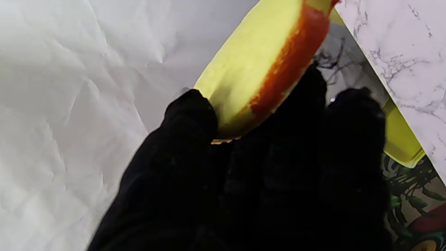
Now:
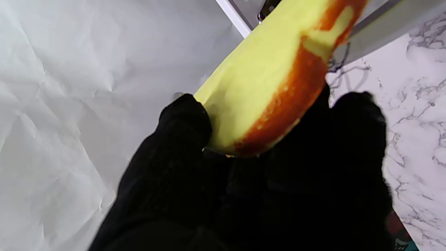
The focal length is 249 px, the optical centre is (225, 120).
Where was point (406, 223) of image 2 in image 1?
out of view
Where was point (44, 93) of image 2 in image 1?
[106, 62]
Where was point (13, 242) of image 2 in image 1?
[79, 185]
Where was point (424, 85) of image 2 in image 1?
out of view
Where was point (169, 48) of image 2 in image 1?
[215, 22]
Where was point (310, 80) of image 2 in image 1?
moved
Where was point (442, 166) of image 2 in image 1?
out of view
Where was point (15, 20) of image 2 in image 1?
out of view
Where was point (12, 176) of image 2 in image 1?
[79, 131]
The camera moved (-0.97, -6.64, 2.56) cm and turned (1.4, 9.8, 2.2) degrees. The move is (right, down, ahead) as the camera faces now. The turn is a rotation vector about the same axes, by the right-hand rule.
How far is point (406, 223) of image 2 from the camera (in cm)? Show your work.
In image 1: out of view, so can't triangulate
Depth ~ 53.0 cm
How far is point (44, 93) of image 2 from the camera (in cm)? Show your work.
In image 1: (106, 62)
Lens distortion: small
Corrected for the turn = (106, 62) rotated by (-1.4, -9.8, -2.2) degrees = (47, 69)
Disparity in y = 69 - 93 = -24 px
Pixels from centre = 69 - 120 = -51 px
Depth = (focal length * move down - pixels from centre * move ahead) / disparity = (249 * (-6.64) - (-51) * 2.56) / (-24) = (-1653.36 - (-130.56)) / (-24) = -1522.8 / (-24) = 63.4 cm
